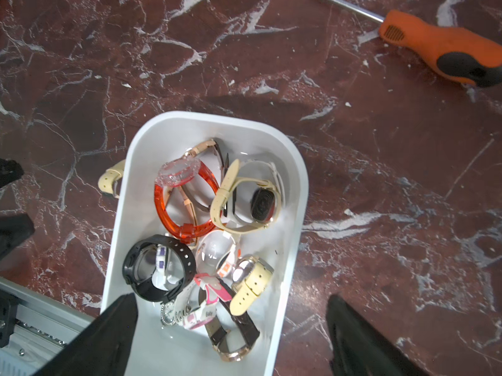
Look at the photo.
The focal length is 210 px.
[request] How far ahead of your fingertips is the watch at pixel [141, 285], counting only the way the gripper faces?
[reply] Approx. 9.5 cm.
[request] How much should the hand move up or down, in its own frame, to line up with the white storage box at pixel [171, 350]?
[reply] Down by 16.5 cm.
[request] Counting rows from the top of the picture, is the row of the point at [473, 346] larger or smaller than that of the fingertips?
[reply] Larger.
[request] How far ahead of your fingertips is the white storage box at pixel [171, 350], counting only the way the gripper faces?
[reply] Approx. 6.7 cm.
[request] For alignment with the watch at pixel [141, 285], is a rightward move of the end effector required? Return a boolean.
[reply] False
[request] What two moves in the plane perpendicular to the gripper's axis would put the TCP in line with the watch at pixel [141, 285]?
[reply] Left by 9.3 cm; down by 10.4 cm.
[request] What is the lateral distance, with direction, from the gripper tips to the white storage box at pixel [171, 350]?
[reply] Left by 6.2 cm.
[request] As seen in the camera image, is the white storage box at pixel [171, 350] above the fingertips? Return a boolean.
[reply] False.
